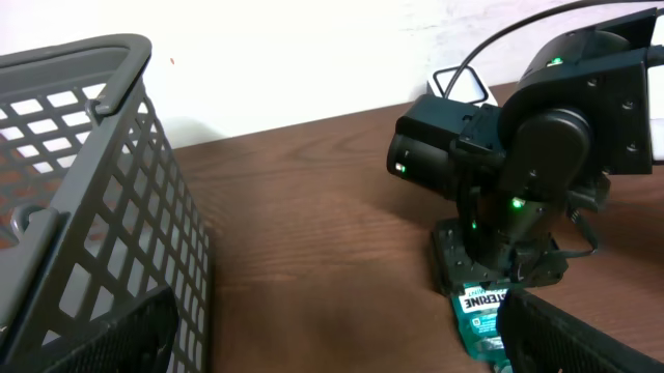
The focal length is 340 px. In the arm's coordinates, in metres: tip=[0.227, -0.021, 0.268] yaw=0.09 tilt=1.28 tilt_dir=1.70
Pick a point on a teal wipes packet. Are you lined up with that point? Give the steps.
Teal wipes packet: pixel (475, 306)
Spot straight below the gripper: below the picture
Error right in the picture ≈ 0.108 m
Error up in the picture ≈ 0.112 m
Picture right, in the arm's axes = (cos(yaw), sin(yaw)) = (cos(0.09), sin(0.09)) = (0.996, 0.090)
Picture up, in the arm's axes = (-sin(yaw), cos(yaw)) = (-0.090, 0.996)
Move = error right × picture right + error up × picture up = 0.108 × (0.996, 0.090) + 0.112 × (-0.090, 0.996) = (0.097, 0.121) m
Target = tip + move = (0.227, -0.021) + (0.097, 0.121) = (0.324, 0.100) m
Distance to move = √(0.097² + 0.121²) = 0.155 m
Lined up (within 0.02 m)? 0.155 ≥ 0.02, so no
